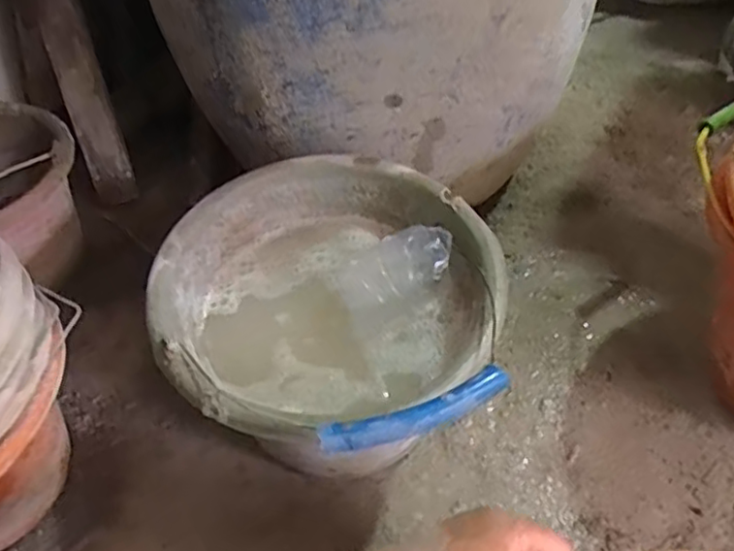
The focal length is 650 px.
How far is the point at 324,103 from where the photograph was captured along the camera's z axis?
1.955 ft

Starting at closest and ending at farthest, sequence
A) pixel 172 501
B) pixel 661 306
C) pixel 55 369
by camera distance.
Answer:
pixel 55 369
pixel 172 501
pixel 661 306

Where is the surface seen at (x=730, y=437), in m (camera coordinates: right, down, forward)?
(0.341, 0.152, 0.607)

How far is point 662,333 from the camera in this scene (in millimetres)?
692

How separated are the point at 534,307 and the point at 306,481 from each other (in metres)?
0.309

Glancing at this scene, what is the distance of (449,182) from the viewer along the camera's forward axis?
27.80 inches

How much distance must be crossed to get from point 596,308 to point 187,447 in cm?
45.9

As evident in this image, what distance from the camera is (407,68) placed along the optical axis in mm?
558

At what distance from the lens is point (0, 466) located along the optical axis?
1.524 feet

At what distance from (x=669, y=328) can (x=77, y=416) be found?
63.0cm

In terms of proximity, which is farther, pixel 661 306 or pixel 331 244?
pixel 661 306

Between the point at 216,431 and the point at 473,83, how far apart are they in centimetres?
41.8

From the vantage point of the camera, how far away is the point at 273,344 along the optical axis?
0.557 meters

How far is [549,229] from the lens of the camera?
2.622 feet

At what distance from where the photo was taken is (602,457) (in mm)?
605

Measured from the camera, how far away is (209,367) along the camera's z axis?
542 mm

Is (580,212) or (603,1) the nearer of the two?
(580,212)

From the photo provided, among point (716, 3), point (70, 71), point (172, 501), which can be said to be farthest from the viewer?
point (716, 3)

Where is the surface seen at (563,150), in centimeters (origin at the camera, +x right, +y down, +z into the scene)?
(27.0, -17.1, 89.0)

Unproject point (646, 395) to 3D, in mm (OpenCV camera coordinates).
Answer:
(279, 120, 647)

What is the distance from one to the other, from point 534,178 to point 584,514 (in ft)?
1.462

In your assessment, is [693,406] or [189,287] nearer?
[189,287]

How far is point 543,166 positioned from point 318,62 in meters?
0.420
